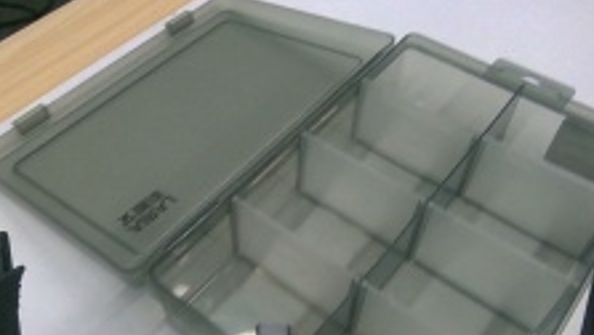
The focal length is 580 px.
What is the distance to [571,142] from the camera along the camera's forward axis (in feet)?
0.97

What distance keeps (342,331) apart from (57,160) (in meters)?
0.17

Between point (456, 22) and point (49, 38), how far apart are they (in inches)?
11.29

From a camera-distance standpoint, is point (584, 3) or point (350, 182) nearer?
point (350, 182)

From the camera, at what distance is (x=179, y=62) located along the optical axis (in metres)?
0.36

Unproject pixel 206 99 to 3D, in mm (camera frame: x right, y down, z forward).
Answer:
(-53, -39, 335)

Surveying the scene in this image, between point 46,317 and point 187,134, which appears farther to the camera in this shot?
point 187,134

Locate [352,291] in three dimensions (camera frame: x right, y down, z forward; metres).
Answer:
(0.020, 0.046, 0.214)

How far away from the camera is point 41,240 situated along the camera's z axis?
272mm

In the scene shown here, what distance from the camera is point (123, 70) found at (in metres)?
0.35

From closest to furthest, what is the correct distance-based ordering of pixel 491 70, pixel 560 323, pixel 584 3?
pixel 560 323
pixel 491 70
pixel 584 3

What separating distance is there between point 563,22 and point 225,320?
0.31m

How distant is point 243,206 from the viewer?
239 millimetres

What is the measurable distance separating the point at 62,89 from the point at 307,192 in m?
0.17

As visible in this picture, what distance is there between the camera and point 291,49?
1.182 feet

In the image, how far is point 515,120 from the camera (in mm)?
310

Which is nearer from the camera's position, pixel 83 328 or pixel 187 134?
pixel 83 328

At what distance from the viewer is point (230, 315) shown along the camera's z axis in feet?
0.81

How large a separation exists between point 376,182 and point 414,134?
5.1 cm

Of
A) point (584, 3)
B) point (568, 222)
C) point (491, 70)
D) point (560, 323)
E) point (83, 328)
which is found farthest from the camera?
point (584, 3)

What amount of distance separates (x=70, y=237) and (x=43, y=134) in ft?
0.26

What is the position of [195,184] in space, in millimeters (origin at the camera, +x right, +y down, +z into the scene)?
(-51, 9, 284)

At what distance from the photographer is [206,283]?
0.26 m
